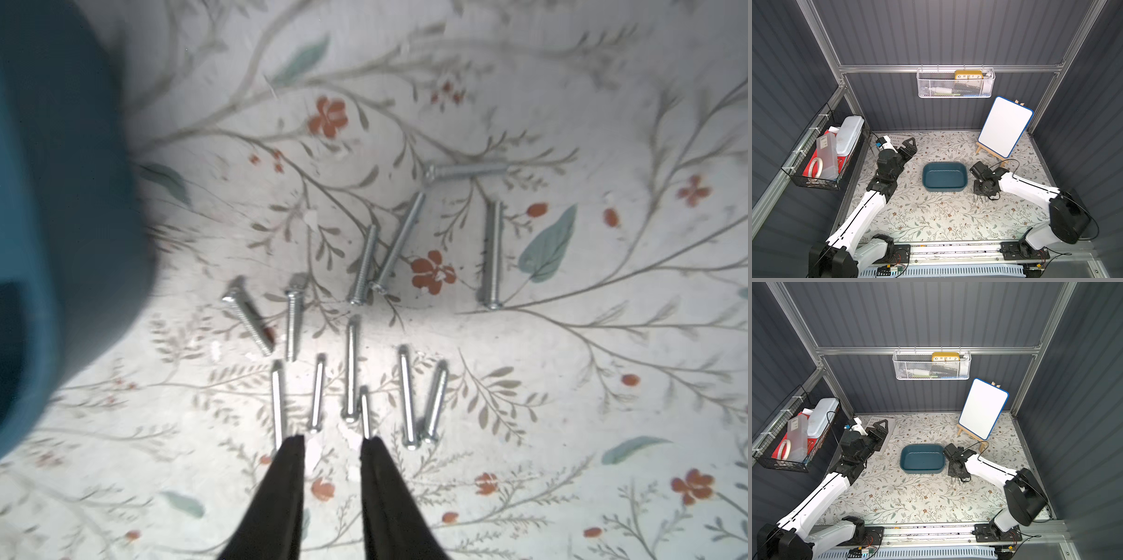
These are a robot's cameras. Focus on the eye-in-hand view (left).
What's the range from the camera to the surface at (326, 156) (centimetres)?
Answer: 13.1 centimetres
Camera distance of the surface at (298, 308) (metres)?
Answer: 0.141 metres
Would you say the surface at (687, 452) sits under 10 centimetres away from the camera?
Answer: no
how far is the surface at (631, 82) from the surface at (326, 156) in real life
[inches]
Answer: 4.9 inches
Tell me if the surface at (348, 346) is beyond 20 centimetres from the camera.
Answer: no
